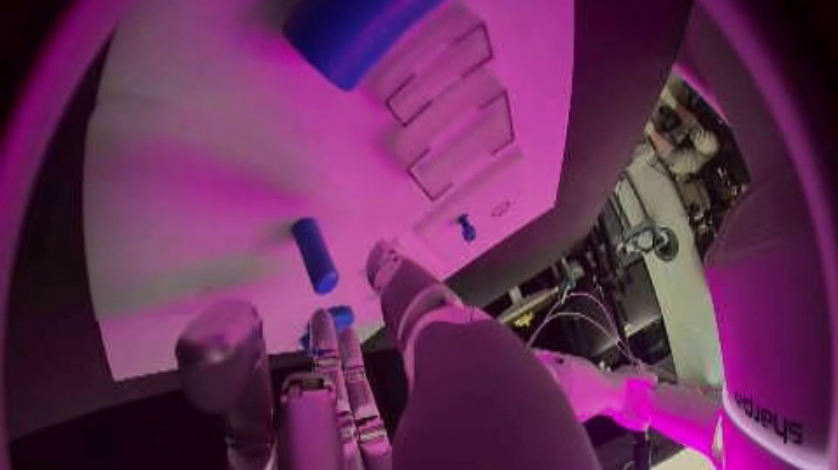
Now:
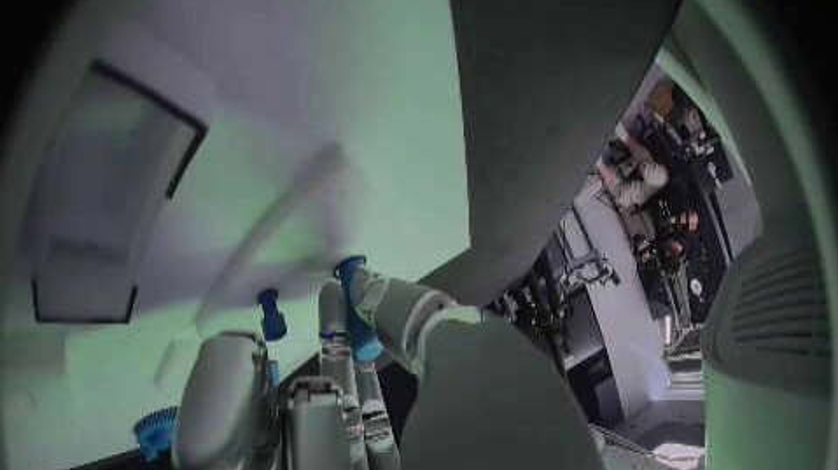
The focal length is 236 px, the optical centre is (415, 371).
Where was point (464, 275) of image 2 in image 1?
[545, 227]
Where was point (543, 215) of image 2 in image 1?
[599, 181]
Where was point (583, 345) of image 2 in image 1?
[641, 313]
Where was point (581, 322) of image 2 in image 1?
[639, 291]
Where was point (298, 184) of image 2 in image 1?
[500, 158]
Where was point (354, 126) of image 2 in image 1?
[527, 138]
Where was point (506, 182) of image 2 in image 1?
[579, 163]
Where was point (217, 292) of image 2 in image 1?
[441, 205]
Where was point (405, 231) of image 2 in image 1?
[526, 190]
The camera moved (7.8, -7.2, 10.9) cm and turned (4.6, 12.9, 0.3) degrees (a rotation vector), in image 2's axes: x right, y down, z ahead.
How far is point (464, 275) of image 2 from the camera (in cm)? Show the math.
Match in image 1: (545, 227)
Lens distortion: too large to triangulate
Estimated depth ≈ 30.1 cm
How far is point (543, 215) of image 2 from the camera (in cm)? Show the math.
Match in image 1: (599, 181)
Lens distortion: too large to triangulate
Estimated depth ≈ 23.5 cm
